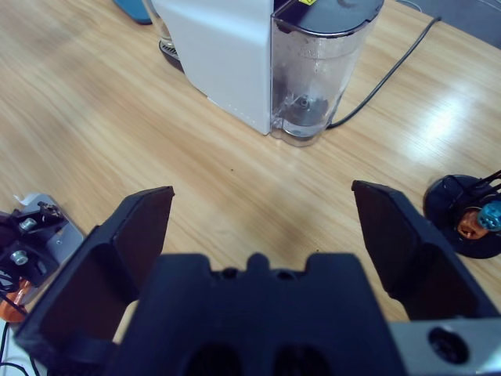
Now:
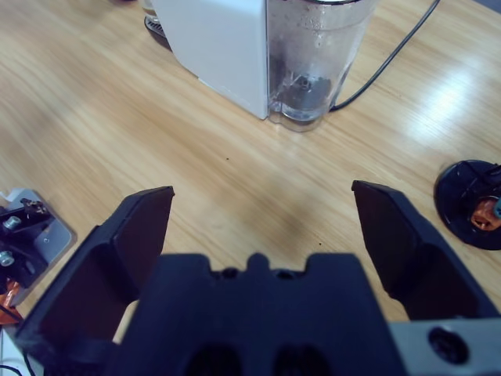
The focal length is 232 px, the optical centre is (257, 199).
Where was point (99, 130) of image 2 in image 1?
[113, 141]
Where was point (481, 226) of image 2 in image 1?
[467, 235]
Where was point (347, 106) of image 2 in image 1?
[342, 124]
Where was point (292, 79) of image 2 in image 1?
[292, 99]
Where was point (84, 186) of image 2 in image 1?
[97, 192]
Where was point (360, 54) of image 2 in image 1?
[355, 78]
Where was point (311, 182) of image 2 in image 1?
[310, 192]
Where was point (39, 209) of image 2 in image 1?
[54, 212]
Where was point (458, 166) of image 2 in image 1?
[445, 180]
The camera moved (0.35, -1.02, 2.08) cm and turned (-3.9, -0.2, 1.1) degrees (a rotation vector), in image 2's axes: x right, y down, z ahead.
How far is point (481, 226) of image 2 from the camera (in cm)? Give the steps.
In image 1: (467, 235)
Lens distortion: too large to triangulate
Depth ≈ 24.4 cm
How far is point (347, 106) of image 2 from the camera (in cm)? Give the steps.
In image 1: (342, 124)
Lens distortion: small
Without the rotation = (342, 124) rotated by (3.9, 0.2, -1.1) degrees = (343, 104)
Parallax in x = 343 − 347 = -4 px, too small to triangulate
Depth ≈ 32.6 cm
